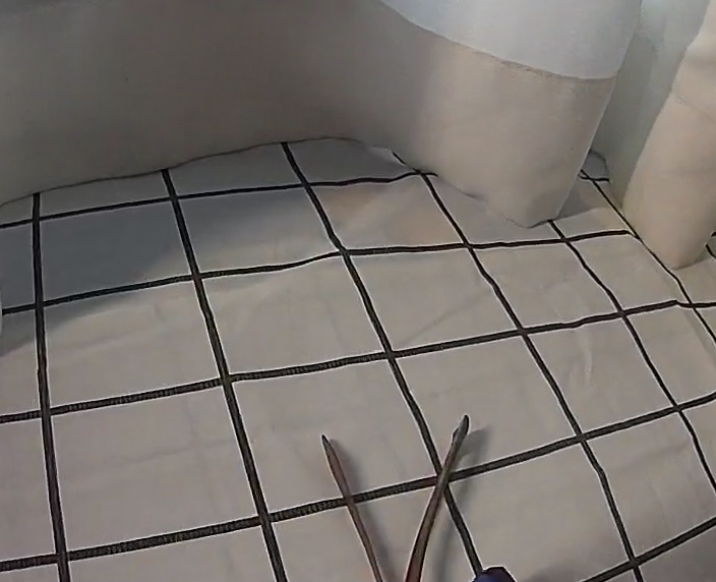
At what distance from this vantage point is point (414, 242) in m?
0.212

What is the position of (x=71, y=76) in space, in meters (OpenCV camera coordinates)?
(-0.079, -0.066, 0.161)

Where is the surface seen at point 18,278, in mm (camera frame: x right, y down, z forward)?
(-101, -7, 168)

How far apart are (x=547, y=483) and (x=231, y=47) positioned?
0.498 ft

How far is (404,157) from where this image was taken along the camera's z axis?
0.231m

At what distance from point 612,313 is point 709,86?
113 millimetres

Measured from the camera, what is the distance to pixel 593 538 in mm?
149

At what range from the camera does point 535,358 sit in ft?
0.617

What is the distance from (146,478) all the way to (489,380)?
99 mm

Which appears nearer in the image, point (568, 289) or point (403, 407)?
point (403, 407)

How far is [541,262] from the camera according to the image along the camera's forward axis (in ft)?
0.729

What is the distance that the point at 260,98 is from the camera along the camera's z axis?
19.5cm

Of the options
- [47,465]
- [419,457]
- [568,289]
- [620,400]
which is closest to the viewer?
[47,465]

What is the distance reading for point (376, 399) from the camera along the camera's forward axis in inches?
6.45

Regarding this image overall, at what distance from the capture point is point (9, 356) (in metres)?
0.149

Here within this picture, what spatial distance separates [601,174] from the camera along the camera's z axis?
28.4 cm

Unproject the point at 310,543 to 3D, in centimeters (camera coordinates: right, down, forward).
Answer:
(-0.9, 5.6, 13.2)

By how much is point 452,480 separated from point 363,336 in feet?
0.161

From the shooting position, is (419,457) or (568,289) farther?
(568,289)

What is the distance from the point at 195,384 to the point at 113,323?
31 mm

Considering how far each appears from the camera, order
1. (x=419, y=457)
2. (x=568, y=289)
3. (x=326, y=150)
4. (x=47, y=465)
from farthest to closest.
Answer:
(x=326, y=150) > (x=568, y=289) > (x=419, y=457) > (x=47, y=465)

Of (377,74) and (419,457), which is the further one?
(377,74)

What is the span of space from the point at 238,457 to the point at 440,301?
84mm
